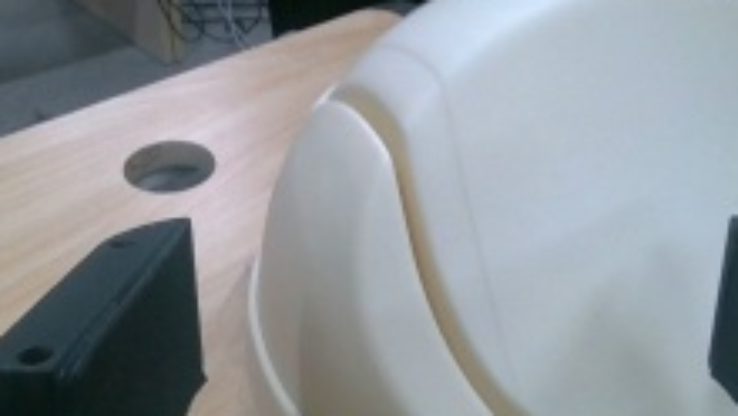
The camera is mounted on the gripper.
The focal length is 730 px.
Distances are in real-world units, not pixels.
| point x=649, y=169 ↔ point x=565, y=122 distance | 1.7 cm |
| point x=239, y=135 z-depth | 44.1 cm |
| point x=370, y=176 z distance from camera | 11.4 cm |
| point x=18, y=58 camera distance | 176.2 cm |
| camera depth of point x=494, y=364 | 10.7 cm |
